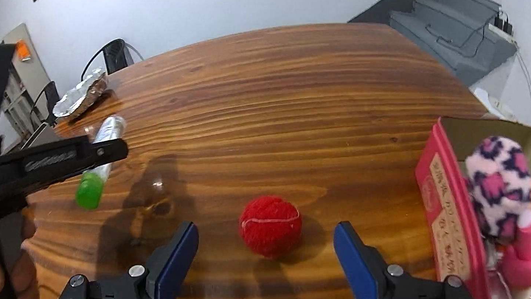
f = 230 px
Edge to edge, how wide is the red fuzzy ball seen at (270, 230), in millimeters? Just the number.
40
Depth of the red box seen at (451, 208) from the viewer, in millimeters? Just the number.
104
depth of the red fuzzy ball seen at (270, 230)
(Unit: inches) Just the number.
5.0
